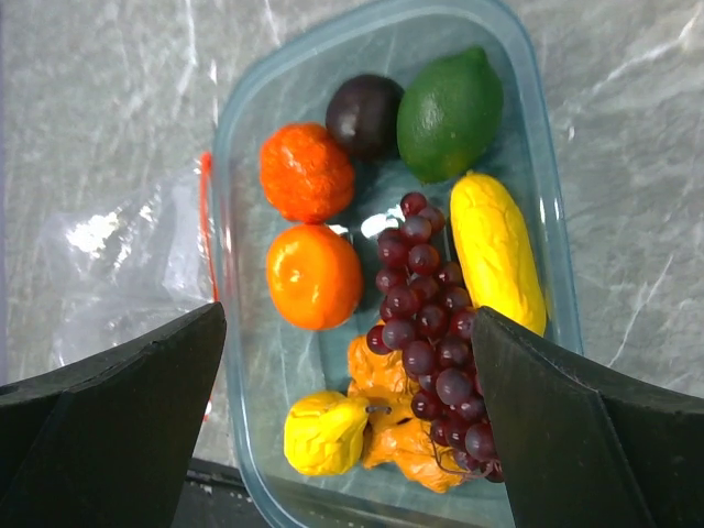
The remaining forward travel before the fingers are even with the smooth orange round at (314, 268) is 4.6 inches.
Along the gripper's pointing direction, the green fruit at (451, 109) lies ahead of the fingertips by 6.3 inches.
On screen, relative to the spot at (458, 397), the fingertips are higher.
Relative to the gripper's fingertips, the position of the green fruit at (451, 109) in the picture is higher.
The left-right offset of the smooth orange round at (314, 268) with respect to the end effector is 1.2 inches to the left.
